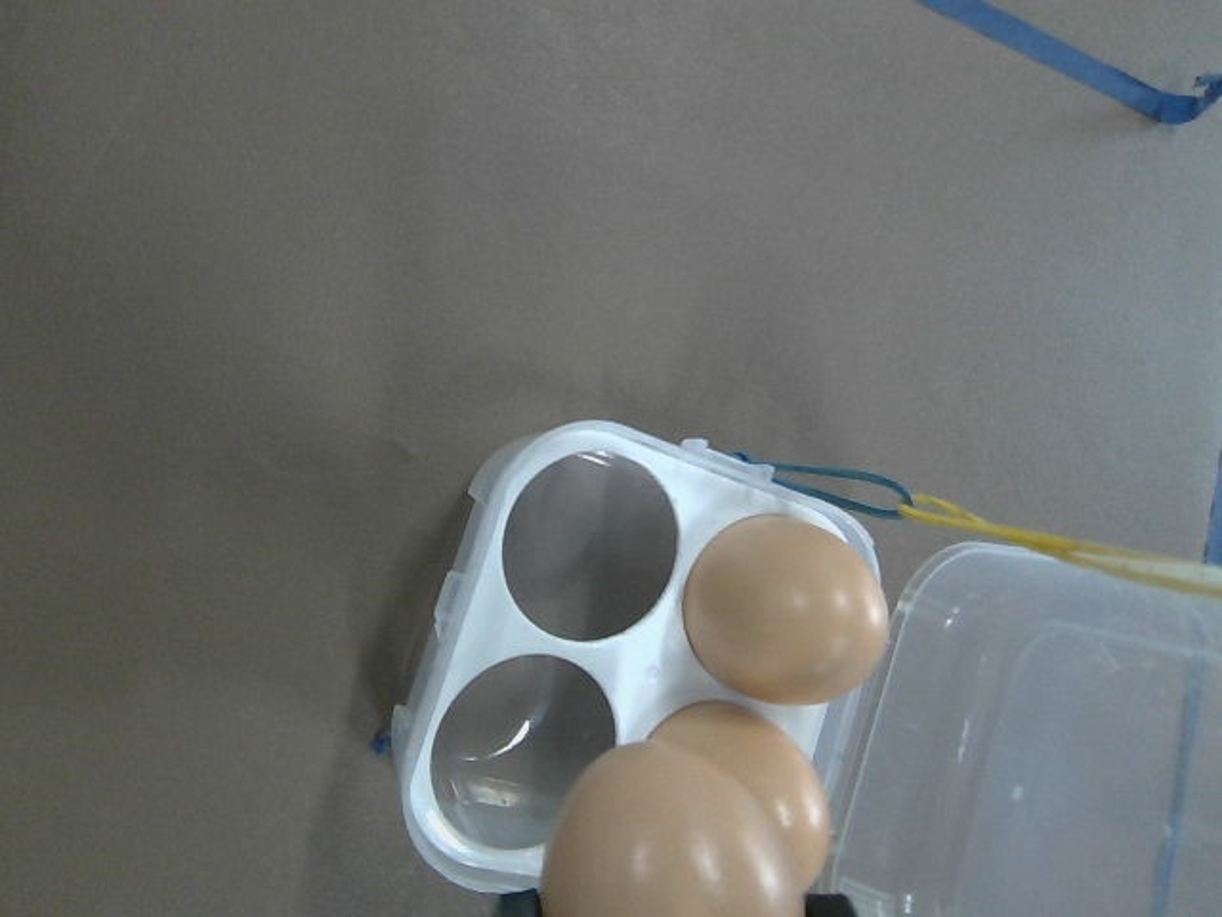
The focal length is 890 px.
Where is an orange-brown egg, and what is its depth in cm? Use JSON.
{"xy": [659, 835], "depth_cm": 14.7}
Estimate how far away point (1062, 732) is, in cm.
28.4
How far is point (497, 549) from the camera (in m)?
0.192
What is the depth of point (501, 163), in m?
0.220
